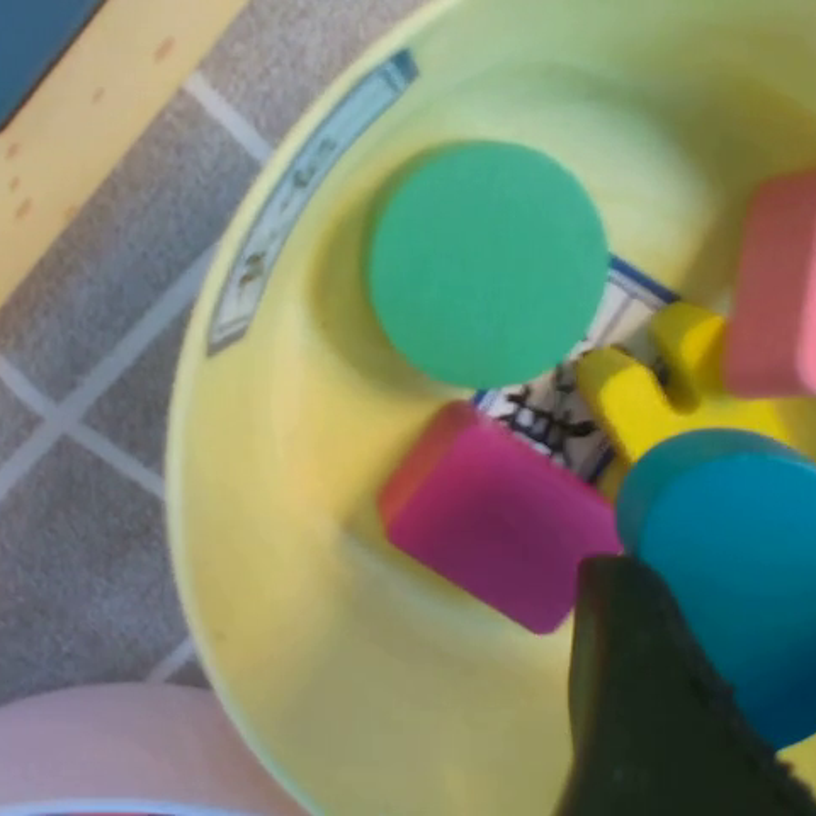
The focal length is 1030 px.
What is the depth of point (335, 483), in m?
0.161
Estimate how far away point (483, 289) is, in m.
0.140
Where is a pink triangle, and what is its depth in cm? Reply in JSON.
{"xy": [815, 289], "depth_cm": 14.0}
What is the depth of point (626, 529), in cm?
11.4
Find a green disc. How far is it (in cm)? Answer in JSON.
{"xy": [488, 260], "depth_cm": 13.9}
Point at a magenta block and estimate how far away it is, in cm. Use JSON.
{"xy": [498, 519], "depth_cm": 15.1}
